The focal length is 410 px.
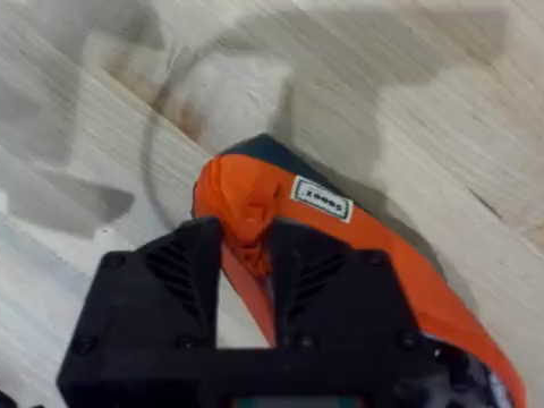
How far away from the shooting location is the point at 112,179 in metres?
0.28

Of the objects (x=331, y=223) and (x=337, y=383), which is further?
(x=331, y=223)

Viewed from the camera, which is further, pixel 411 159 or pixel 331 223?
pixel 411 159

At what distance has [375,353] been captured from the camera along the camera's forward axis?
112 mm

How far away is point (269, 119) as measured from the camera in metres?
0.27

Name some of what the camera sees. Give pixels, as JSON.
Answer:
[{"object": "bag", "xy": [391, 252]}]

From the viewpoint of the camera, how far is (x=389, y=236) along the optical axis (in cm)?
24.1

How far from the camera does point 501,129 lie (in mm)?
266

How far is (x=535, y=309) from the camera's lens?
0.994 ft

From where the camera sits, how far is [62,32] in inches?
10.04

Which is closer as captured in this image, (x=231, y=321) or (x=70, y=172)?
(x=70, y=172)

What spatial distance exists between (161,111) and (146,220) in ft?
0.26

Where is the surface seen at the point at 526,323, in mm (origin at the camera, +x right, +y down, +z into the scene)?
(178, 84, 307)

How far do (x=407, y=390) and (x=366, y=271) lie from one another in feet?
0.14

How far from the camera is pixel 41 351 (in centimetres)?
33.3

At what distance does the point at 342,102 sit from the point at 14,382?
354 millimetres

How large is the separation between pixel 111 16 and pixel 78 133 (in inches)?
3.14

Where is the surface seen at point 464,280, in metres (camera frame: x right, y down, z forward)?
(0.132, 0.053, 0.298)
